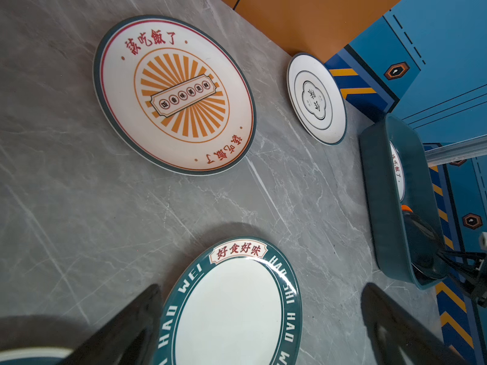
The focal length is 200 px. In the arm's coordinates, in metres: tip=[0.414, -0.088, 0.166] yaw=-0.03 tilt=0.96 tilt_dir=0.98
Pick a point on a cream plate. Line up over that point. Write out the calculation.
Cream plate: pixel (173, 93)
Where the gripper would land: (174, 269)
Gap right in the picture ≈ -0.026 m
Gap up in the picture ≈ 0.181 m
Picture right, in the arm's axes = (cos(yaw), sin(yaw)) = (cos(-0.03), sin(-0.03)) = (1.000, -0.030)
Picture up, in the arm's axes = (-sin(yaw), cos(yaw)) = (0.030, 1.000)
Move = gap right × picture right + gap up × picture up = -0.026 × (1.000, -0.030) + 0.181 × (0.030, 1.000) = (-0.021, 0.182) m
Target = tip + move = (0.414, -0.088) + (-0.021, 0.182) = (0.393, 0.094) m
Length of the move = √((-0.021)² + 0.182²) = 0.183 m
Lined up already (within 0.02 m)? 0.183 ≥ 0.02, so no
